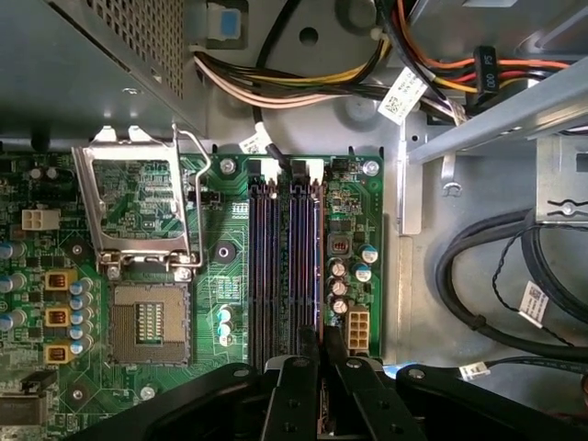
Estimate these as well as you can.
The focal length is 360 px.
Does the gap between the lens and the ram at 318,267 exceed 30 centimetres? Return a boolean.
Answer: False
How much distance separates the camera from the square processor socket at 148,322 in centimetres?
Answer: 18.3 centimetres.
Guess how far point 149,413 is from the lens. (in centimetres)
Answer: 8.3 centimetres.
How much distance separates the camera from point 432,68 in centimetres?
Answer: 15.5 centimetres.
I need the depth offset of point 480,242 relative to point 96,93, please. (in centimetres)
Answer: 7.0 centimetres.
